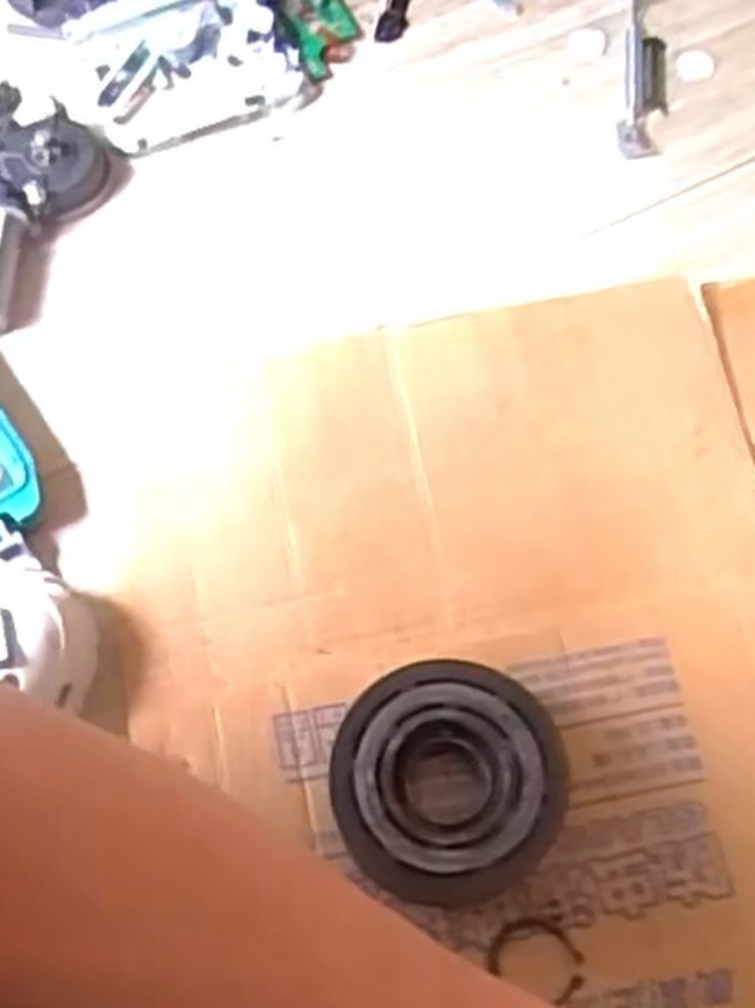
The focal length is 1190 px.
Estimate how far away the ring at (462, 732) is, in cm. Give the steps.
Edge pixels: (448, 658), (448, 908)
Actual span ≈ 11.2 cm
Span in pixels = 908 − 658 = 250 px
Depth = focal length × actual span / span in pixels = 1190 × 11.2 / 250 = 53.3 cm
